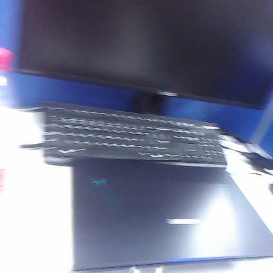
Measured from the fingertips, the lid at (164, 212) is 0.40 metres away.
